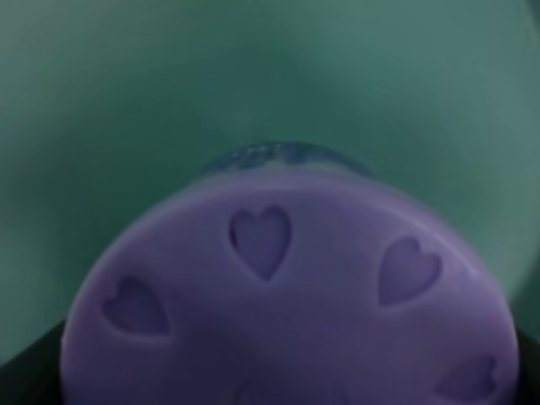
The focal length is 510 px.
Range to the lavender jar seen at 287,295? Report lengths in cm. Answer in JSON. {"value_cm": 7.2}
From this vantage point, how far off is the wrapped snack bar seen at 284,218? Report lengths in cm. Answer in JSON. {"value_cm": null}
